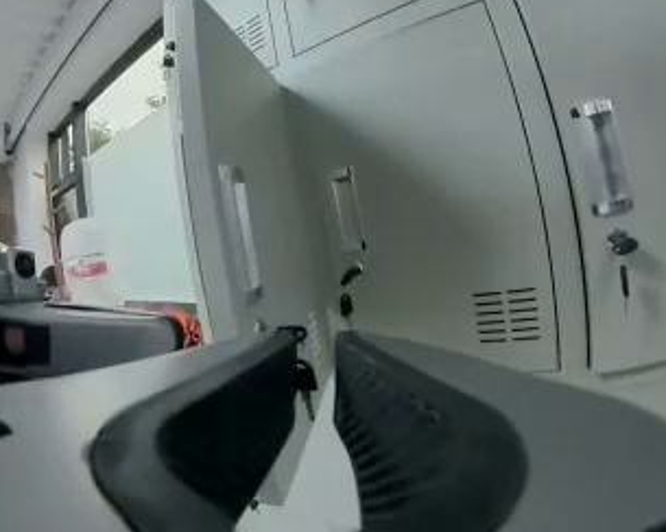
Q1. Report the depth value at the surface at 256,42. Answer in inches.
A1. ~16.8 inches

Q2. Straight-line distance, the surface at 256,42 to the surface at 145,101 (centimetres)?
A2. ~217.3 centimetres

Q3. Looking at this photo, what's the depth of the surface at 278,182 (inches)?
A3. ~13.8 inches

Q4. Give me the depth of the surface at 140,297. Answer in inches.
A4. ~95.4 inches

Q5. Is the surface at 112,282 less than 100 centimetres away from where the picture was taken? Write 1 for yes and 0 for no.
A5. 0

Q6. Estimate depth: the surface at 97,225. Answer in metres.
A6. ~1.398 metres

